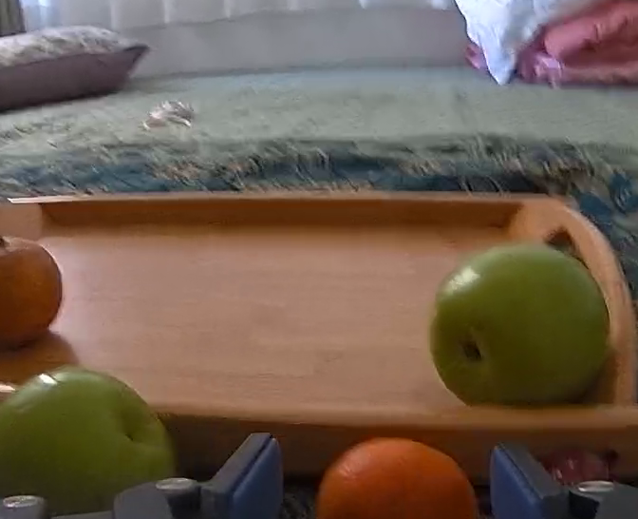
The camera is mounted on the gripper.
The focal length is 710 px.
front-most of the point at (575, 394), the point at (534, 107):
point at (575, 394)
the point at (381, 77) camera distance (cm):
149.8
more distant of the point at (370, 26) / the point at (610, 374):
point at (370, 26)
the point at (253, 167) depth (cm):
62.3
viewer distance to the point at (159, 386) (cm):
26.5
